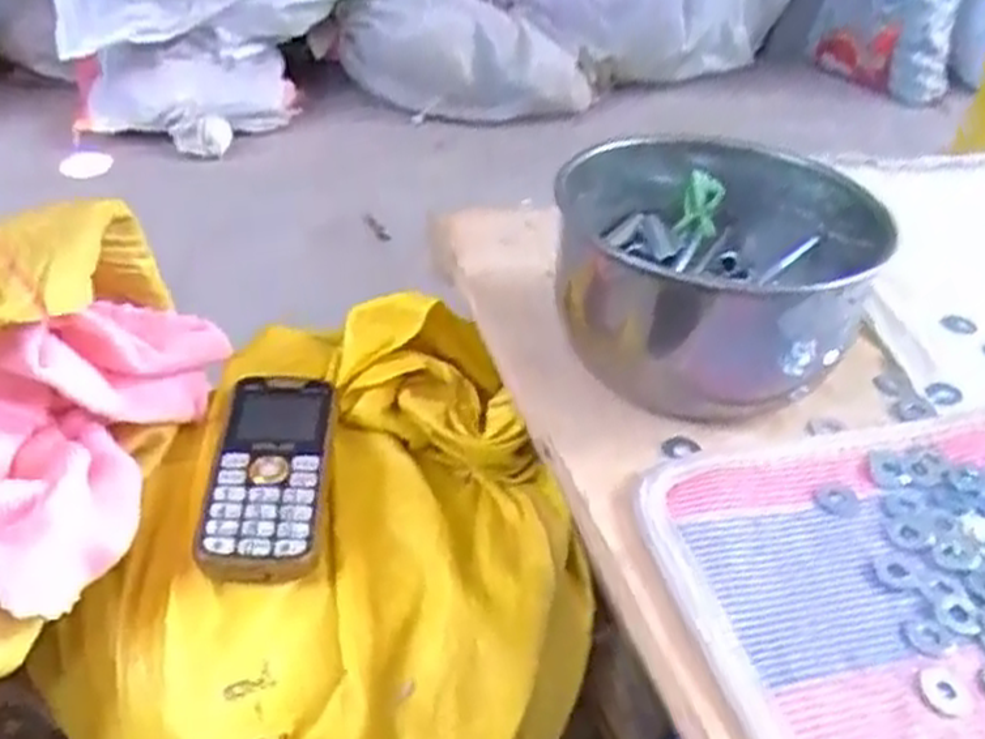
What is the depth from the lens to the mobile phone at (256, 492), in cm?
49.7
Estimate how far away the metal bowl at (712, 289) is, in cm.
52.5
